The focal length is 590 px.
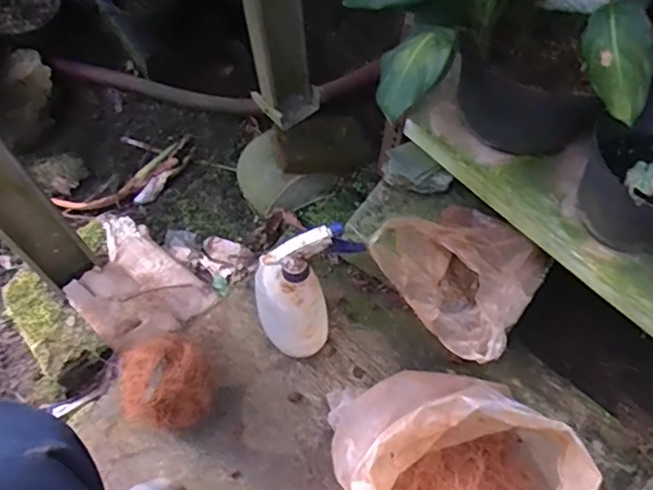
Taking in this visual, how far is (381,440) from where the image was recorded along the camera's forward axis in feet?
1.67

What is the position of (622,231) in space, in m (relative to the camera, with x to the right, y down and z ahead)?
(0.357, -0.017, 0.713)

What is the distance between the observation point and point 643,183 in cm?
59.2

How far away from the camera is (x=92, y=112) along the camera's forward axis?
3.697 ft

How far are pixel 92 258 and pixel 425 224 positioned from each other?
0.49 meters

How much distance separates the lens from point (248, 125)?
112.3 cm

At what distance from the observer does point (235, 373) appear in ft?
2.54

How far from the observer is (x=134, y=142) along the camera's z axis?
1.09 metres

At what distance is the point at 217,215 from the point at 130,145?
0.770 feet

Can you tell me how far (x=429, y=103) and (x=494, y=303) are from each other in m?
0.29

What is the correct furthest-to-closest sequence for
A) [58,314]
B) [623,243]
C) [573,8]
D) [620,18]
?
[58,314]
[623,243]
[573,8]
[620,18]

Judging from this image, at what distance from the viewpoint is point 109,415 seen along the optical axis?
74.7 centimetres

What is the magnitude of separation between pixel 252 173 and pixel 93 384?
41.9 cm

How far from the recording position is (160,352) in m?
0.71

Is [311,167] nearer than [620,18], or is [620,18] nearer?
[620,18]

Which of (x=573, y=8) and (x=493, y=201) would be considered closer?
(x=573, y=8)

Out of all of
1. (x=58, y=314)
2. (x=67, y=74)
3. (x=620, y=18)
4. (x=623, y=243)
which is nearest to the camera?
(x=620, y=18)

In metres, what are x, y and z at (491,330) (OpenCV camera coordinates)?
(0.195, 0.101, 0.700)

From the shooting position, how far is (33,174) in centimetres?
100.5

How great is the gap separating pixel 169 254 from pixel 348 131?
33.0 cm

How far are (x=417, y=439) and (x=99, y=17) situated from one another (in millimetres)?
1040

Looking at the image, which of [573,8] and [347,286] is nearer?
[573,8]

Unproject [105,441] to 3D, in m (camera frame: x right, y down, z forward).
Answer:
(-0.282, 0.250, 0.747)
